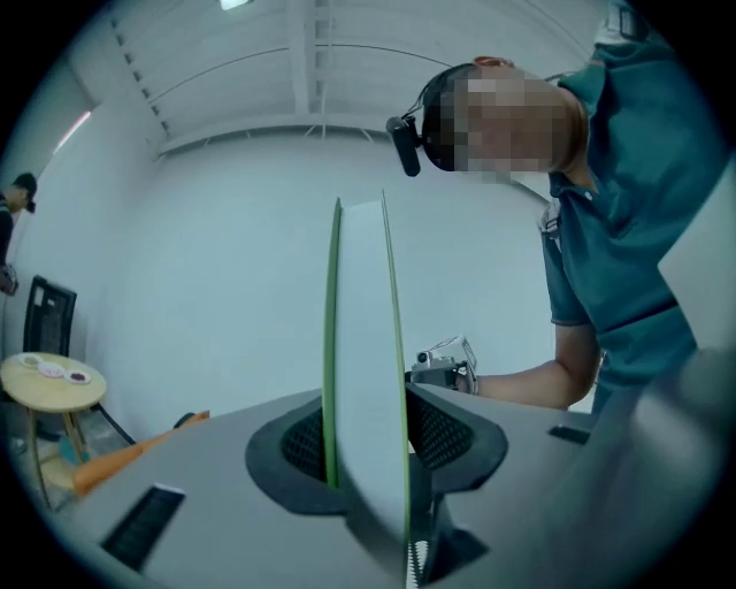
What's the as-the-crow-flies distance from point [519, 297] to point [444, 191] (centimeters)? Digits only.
90.4
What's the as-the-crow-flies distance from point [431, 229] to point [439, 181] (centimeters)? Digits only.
50.0
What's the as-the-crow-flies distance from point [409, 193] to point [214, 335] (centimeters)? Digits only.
143.2
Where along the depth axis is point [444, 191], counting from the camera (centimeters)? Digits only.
108.7
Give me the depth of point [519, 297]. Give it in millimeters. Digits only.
956
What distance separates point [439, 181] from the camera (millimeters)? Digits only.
1111
